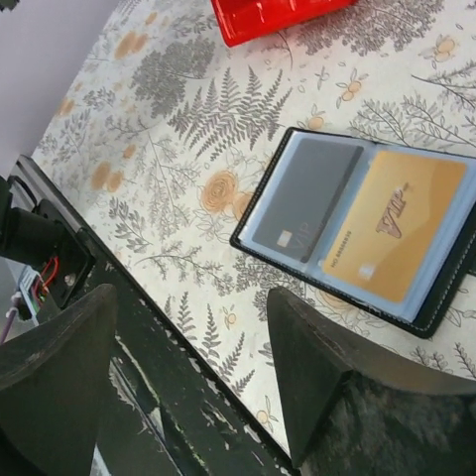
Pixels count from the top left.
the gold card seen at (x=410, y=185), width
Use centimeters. 5.2 cm
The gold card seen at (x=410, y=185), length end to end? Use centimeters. 8.6 cm
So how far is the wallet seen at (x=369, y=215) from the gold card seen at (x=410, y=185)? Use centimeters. 2.8 cm
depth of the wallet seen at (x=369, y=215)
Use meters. 0.260 m
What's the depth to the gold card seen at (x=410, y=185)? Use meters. 0.249 m
